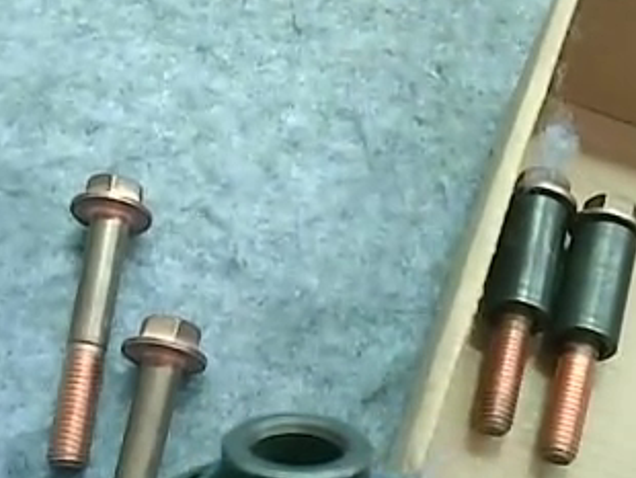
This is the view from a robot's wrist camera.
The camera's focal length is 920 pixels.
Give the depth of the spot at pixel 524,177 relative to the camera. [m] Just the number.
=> 0.249
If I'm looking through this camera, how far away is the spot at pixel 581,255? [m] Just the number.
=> 0.240
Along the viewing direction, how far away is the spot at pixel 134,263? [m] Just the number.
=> 0.244
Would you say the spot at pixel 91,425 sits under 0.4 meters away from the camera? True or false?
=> true
